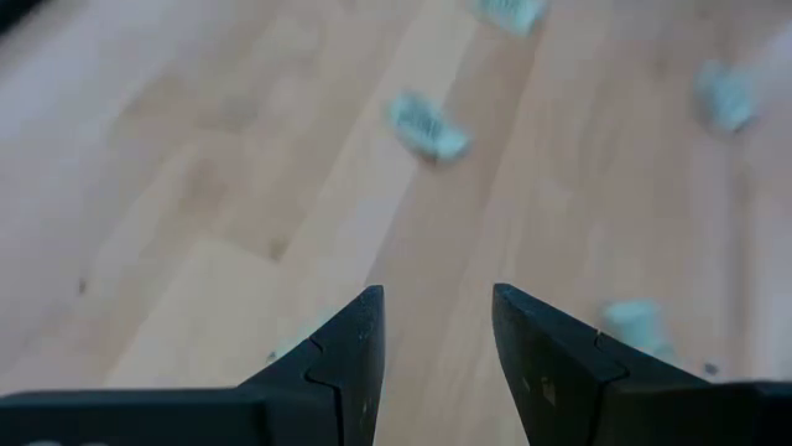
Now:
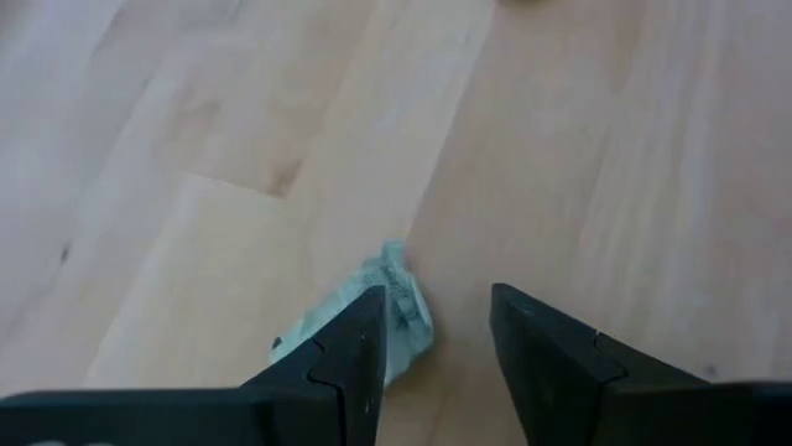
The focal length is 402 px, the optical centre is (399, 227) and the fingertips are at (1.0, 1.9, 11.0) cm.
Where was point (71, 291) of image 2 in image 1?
[89, 315]
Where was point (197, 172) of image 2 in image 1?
[207, 235]
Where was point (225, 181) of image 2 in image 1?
[231, 244]
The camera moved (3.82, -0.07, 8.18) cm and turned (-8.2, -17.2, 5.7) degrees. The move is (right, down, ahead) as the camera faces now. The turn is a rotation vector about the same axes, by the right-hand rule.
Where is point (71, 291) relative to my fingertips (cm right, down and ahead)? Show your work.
In image 1: (89, 315)
Lens distortion: small
Without the rotation = (89, 315) rotated by (8.2, 17.2, -5.7) degrees = (259, 267)
Shift in x = 259 - 71 = 188 px
Pixels from centre = 259 - 399 = -140 px
Depth = (focal length * move right - pixels from centre * move ahead) / shift = (402 * 3.82 - (-140) * 8.18) / 188 = (1535.64 - (-1145.2)) / 188 = 2680.84 / 188 = 14.3 cm
Right of the camera = (x - centre x) * depth / focal length = (71 - 399) * 14.3 / 402 = -11.7 cm
Down from the camera = (y - centre y) * depth / focal length = (291 - 227) * 14.3 / 402 = 2.3 cm
From the fingertips = (right, down, depth) - fingertips = (-11.7, 2.3, 14.3) - (1.0, 1.9, 11.0) = (-12.7, 0.4, 3.3) cm
Between the fingers? no
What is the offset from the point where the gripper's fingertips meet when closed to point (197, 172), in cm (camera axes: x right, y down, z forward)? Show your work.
In image 1: (207, 235)
Lens distortion: small
Without the rotation = (207, 235) rotated by (8.2, 17.2, -5.7) degrees = (338, 191)
Shift in x = 338 - 197 = 141 px
Pixels from centre = 338 - 399 = -61 px
Depth = (focal length * move right - pixels from centre * move ahead) / shift = (402 * 3.82 - (-61) * 8.18) / 141 = (1535.64 - (-498.98)) / 141 = 2034.62 / 141 = 14.4 cm
Right of the camera = (x - centre x) * depth / focal length = (197 - 399) * 14.4 / 402 = -7.2 cm
Down from the camera = (y - centre y) * depth / focal length = (172 - 227) * 14.4 / 402 = -2.0 cm
From the fingertips = (right, down, depth) - fingertips = (-7.2, -2.0, 14.4) - (1.0, 1.9, 11.0) = (-8.2, -3.9, 3.4) cm
Between the fingers? no
